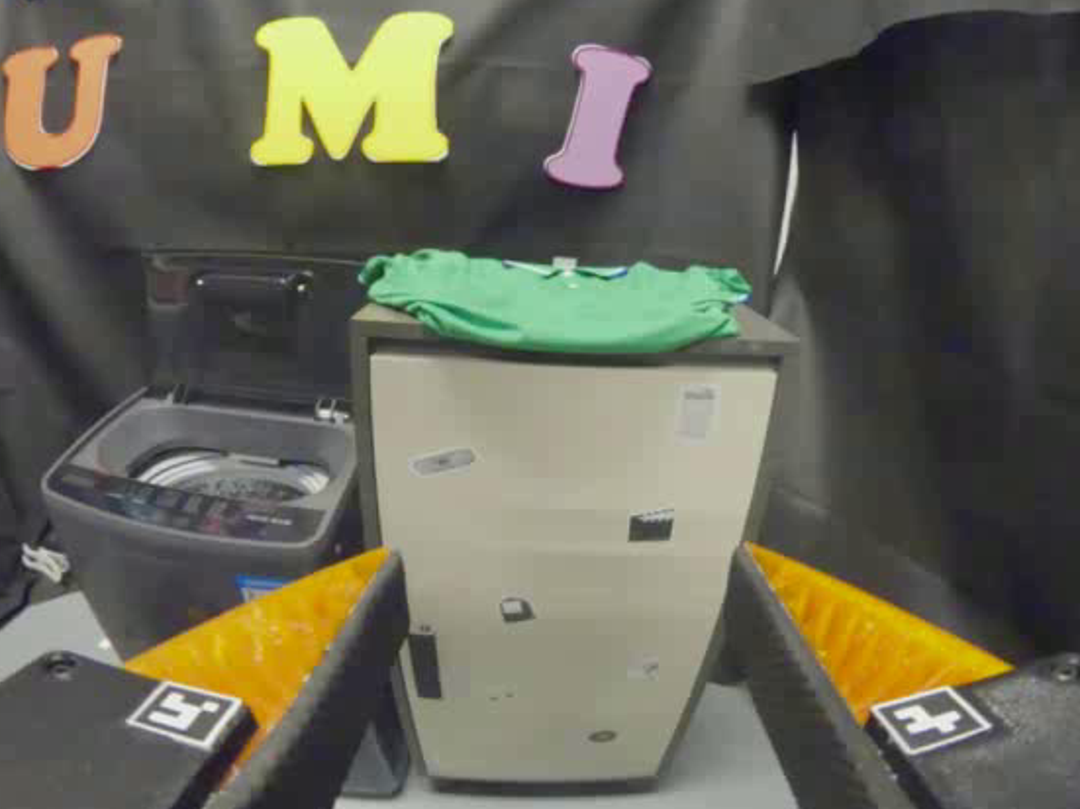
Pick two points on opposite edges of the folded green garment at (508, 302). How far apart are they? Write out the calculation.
True span ≈ 31.8 cm
Edge pixels: (368, 294), (736, 316)
Span in the image = √((736 − 368)² + (316 − 294)²) = 369 px
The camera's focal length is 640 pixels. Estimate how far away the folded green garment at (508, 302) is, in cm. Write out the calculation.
Depth = focal length × true span / span in the image = 640 × 31.8 / 369 = 55.2 cm
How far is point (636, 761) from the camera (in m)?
0.711
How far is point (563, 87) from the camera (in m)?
1.078
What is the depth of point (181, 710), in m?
0.065
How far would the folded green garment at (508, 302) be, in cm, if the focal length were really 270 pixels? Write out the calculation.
Depth = focal length × true span / span in the image = 270 × 31.8 / 369 = 23.3 cm
